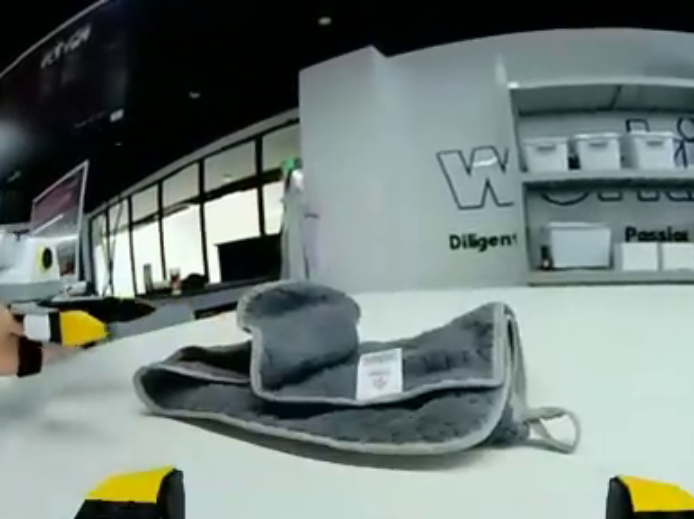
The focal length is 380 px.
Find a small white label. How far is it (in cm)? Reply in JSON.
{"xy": [380, 374], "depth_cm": 25.5}
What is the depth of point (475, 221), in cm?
265.3
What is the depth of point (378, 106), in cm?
261.1
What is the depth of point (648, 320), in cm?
48.4
